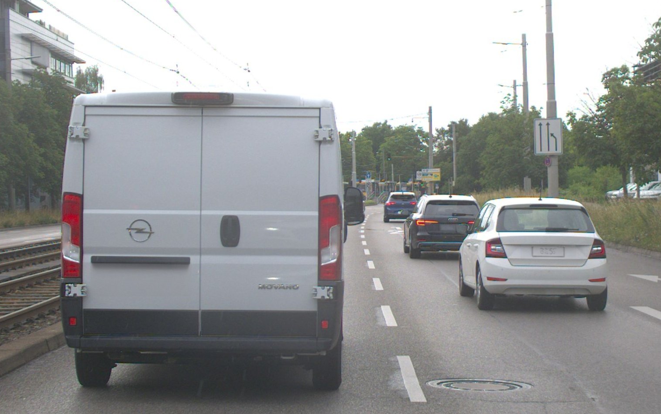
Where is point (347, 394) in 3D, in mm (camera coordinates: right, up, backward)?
(120, -1296, -10490)

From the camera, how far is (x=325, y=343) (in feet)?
32.2

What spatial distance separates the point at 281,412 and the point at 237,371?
0.52 metres

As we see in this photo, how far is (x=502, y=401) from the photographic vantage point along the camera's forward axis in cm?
1118

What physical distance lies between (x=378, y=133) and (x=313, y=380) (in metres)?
1.90

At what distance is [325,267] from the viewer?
994 centimetres

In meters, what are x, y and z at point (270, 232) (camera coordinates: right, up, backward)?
(-0.40, -0.17, -9.92)

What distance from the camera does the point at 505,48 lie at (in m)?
66.6

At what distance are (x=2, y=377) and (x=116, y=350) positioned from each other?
1999 mm

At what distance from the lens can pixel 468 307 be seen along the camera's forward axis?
2006 centimetres

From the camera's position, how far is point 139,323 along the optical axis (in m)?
9.94

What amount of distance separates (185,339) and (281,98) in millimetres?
1706

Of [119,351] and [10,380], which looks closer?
[119,351]

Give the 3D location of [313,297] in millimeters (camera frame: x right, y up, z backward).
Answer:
(-115, -591, -9910)

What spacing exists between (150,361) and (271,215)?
48.7 inches

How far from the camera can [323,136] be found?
32.6ft

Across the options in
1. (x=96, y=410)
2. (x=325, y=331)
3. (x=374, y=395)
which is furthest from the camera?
(x=374, y=395)

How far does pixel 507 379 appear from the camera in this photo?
490 inches

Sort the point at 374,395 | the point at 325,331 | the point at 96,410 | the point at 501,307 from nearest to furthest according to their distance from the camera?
the point at 325,331 → the point at 96,410 → the point at 374,395 → the point at 501,307

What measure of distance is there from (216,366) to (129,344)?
59cm

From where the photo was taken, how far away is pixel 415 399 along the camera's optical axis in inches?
436

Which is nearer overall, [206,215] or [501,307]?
[206,215]
